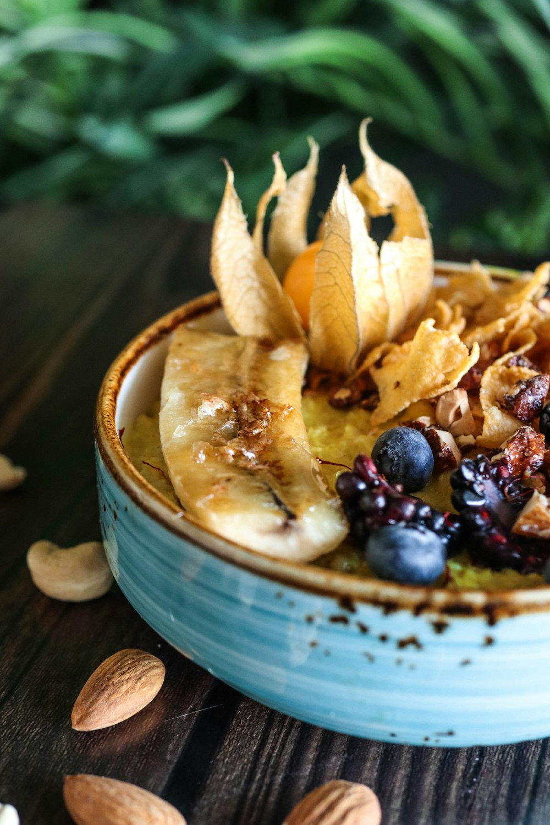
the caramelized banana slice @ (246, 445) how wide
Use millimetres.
29
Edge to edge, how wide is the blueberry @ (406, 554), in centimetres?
1.4
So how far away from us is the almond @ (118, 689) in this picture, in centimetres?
24.0
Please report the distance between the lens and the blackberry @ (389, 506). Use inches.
9.0
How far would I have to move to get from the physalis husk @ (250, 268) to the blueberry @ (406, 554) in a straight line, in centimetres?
10.7
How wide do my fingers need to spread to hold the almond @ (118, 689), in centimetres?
1.2
